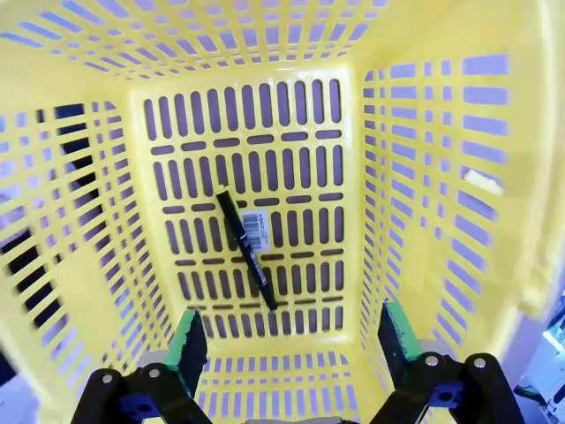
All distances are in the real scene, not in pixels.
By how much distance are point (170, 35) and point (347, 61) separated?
13.7 cm

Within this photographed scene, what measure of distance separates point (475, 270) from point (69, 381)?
0.776ft

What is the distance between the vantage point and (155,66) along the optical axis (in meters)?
0.19

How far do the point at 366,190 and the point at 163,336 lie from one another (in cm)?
23.2

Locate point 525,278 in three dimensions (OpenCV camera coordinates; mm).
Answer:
(94, 24, 96)

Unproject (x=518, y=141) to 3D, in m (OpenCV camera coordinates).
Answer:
(0.087, -0.027, 0.091)

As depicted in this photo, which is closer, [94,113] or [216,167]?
[94,113]

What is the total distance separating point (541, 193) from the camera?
8.5 centimetres

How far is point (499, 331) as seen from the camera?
0.11m

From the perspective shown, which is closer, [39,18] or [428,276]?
[39,18]

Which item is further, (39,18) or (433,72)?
(433,72)

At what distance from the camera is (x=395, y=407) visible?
0.250ft

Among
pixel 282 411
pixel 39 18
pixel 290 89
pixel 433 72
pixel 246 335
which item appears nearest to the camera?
pixel 39 18

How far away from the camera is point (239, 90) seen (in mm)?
237

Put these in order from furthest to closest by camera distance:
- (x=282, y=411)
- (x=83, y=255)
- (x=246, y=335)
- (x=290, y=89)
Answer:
(x=246, y=335), (x=282, y=411), (x=290, y=89), (x=83, y=255)

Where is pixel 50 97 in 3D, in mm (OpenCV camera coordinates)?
(-134, -69, 143)

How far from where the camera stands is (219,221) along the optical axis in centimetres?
27.7

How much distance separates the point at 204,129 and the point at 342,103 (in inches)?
4.44

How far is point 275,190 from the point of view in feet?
0.88

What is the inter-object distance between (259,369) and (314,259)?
0.428 feet

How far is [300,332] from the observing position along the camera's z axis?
326mm

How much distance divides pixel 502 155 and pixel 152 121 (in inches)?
9.67

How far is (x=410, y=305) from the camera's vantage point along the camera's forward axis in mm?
193
